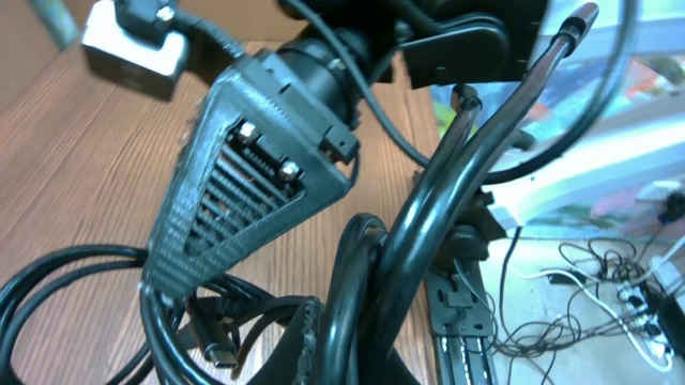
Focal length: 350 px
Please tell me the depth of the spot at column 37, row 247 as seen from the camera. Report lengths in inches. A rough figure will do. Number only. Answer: 18
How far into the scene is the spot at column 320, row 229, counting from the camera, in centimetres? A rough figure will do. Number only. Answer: 49
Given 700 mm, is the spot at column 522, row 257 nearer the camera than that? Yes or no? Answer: No.
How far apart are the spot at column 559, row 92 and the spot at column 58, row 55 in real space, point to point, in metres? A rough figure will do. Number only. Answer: 1.18
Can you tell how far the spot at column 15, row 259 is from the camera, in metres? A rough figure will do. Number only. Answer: 0.46
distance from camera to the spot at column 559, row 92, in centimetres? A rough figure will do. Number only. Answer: 88
